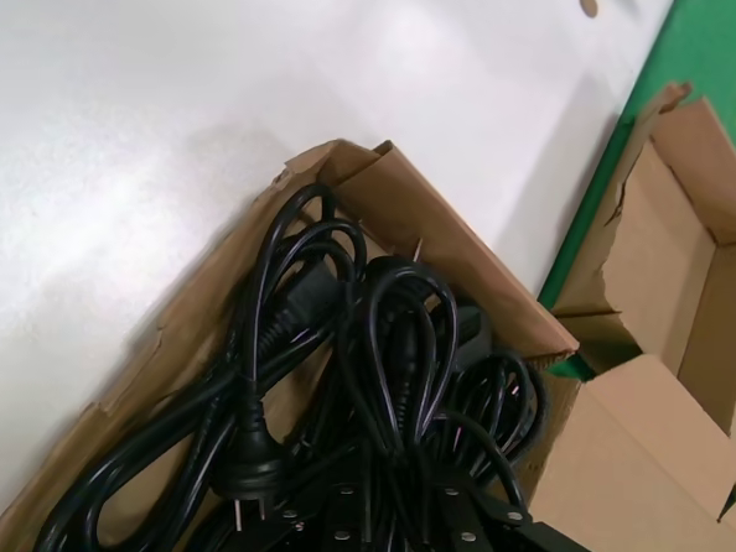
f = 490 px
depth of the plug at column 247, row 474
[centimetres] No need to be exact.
roughly 20 centimetres
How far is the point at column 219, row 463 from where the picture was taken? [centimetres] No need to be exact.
roughly 20 centimetres
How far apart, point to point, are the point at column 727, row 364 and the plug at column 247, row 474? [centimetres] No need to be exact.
roughly 43 centimetres
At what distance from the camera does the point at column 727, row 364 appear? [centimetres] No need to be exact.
roughly 43 centimetres
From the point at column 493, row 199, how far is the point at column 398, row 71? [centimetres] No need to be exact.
roughly 11 centimetres
